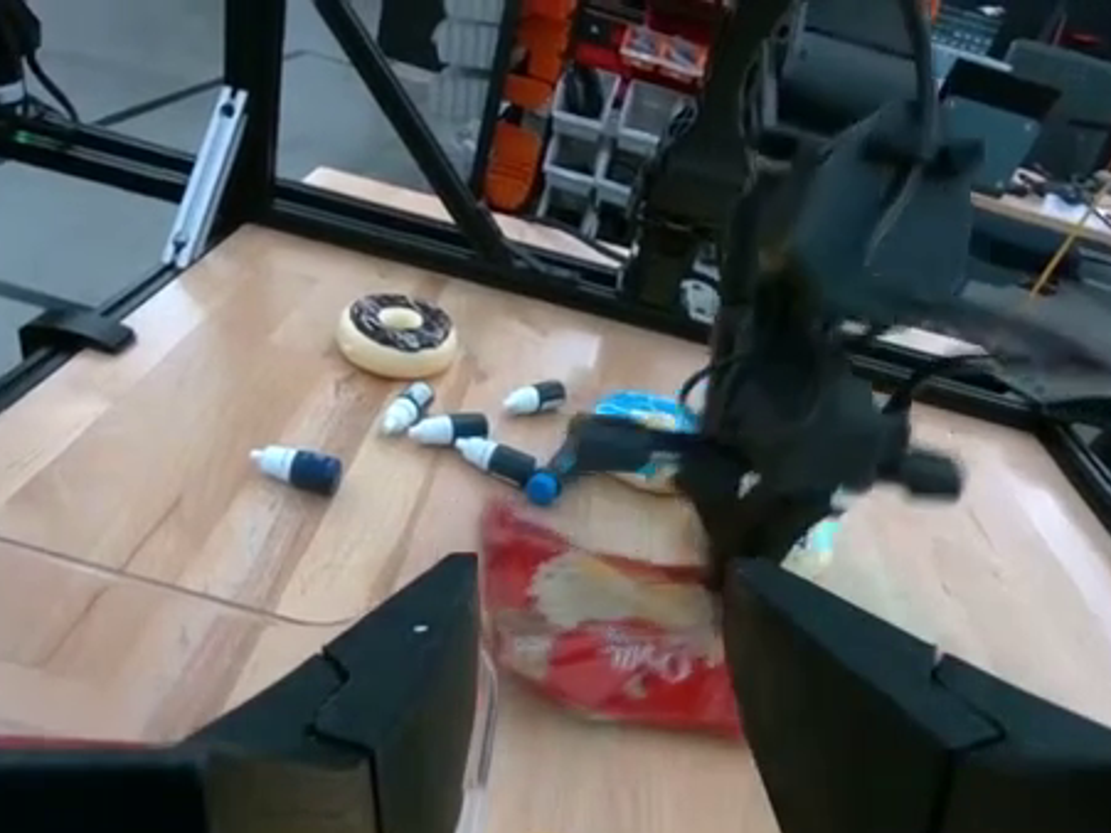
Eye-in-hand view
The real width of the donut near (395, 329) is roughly 8 cm.
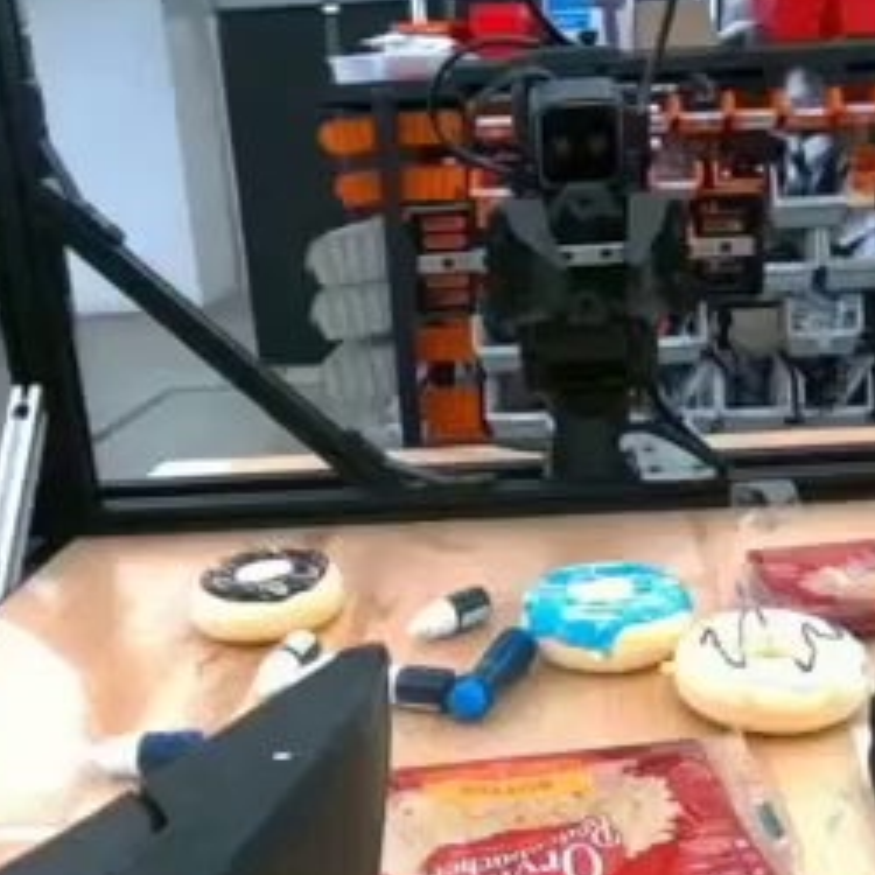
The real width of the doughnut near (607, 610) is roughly 8 cm.
